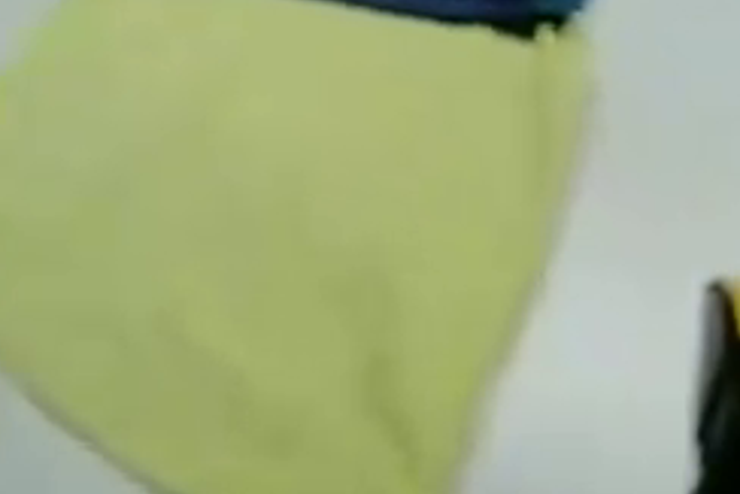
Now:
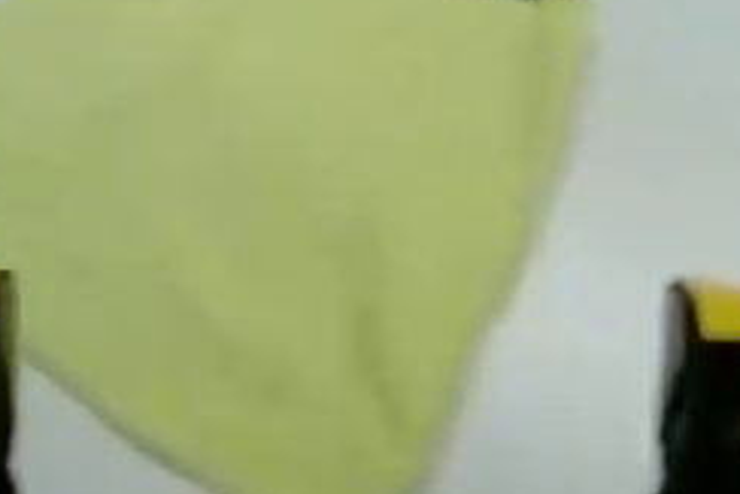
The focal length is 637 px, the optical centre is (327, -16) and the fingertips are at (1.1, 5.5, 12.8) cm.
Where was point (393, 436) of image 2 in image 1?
[408, 477]
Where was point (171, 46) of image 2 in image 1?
[175, 102]
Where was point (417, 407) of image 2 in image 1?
[430, 445]
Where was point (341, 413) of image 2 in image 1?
[353, 457]
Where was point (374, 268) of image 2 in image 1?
[381, 315]
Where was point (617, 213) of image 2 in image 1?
[622, 249]
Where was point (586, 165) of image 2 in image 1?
[590, 204]
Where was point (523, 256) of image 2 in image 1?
[528, 302]
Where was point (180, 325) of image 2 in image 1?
[188, 374]
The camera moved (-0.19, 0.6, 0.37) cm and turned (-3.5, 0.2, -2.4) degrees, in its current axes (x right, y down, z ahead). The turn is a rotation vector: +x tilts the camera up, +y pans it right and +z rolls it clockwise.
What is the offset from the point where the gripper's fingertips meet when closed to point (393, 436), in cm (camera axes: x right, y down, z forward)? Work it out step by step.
Same point in image 1: (408, 477)
Lens distortion: too large to triangulate
Depth ≈ 14.3 cm
Right of the camera ≈ 1.8 cm
Down from the camera ≈ 12.5 cm
From the fingertips = (right, down, depth) − fingertips = (1.8, 12.5, 14.3) − (1.1, 5.5, 12.8) = (0.7, 7.0, 1.5) cm
Between the fingers? no
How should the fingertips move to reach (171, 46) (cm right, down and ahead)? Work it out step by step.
Same point in image 1: (175, 102)
Lens distortion: too large to triangulate
Depth ≈ 30.8 cm
Right of the camera ≈ -7.7 cm
Down from the camera ≈ 3.1 cm
From the fingertips = (right, down, depth) − fingertips = (-7.7, 3.1, 30.8) − (1.1, 5.5, 12.8) = (-8.8, -2.4, 18.0) cm
Between the fingers? no
